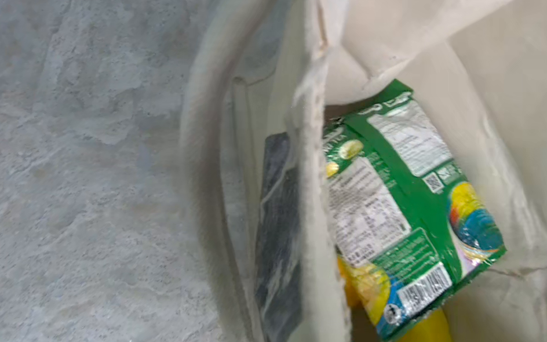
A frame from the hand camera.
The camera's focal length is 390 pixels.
- more distant: the spot at pixel [406, 246] or the spot at pixel [68, 236]: The spot at pixel [68, 236].
- far object the spot at pixel [536, 111] vs the spot at pixel [19, 72]: The spot at pixel [19, 72].
- viewer distance to the spot at pixel [498, 225]: 265mm.
